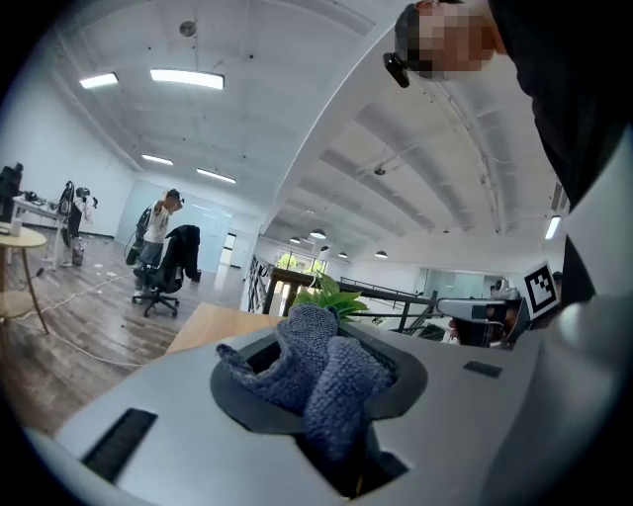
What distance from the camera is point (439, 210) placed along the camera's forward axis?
12.141 feet

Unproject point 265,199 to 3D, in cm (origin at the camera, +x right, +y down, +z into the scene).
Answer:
(-179.3, -193.0, 503.3)

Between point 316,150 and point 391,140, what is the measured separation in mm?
1897

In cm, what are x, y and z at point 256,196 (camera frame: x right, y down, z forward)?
(-206.9, -199.6, 486.0)

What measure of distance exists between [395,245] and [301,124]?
18.316 ft

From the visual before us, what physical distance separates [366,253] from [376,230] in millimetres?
1194

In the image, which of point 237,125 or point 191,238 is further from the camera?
point 237,125

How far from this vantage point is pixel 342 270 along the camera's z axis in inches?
284.23

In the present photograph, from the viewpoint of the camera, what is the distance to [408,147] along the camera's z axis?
200.4 cm

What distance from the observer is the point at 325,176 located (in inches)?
153.38

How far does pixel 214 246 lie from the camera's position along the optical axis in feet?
14.376

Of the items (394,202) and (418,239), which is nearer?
(394,202)

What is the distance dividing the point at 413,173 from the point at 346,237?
430.2 cm

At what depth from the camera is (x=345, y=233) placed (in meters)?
6.868

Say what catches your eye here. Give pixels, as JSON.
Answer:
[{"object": "cloth", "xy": [321, 371]}]

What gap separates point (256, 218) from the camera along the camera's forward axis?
5.408m

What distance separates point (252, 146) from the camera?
322.5cm

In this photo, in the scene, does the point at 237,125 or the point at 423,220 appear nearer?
the point at 237,125
